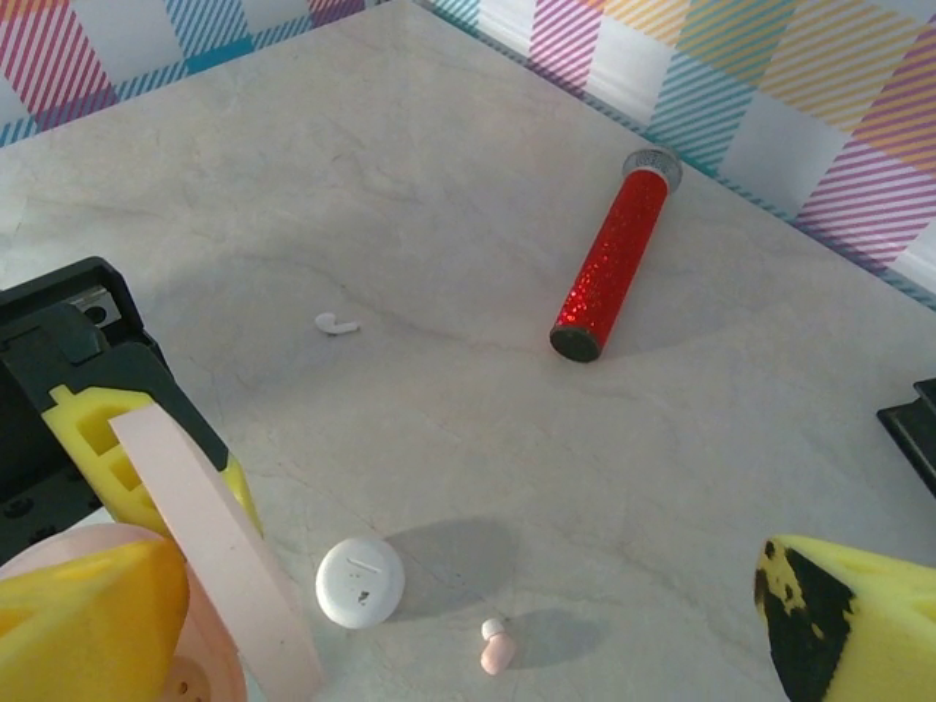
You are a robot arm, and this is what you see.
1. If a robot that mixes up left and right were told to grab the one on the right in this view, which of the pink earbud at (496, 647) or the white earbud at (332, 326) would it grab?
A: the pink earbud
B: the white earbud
B
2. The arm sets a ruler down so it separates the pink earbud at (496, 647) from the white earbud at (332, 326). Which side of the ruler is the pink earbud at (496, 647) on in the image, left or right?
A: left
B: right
B
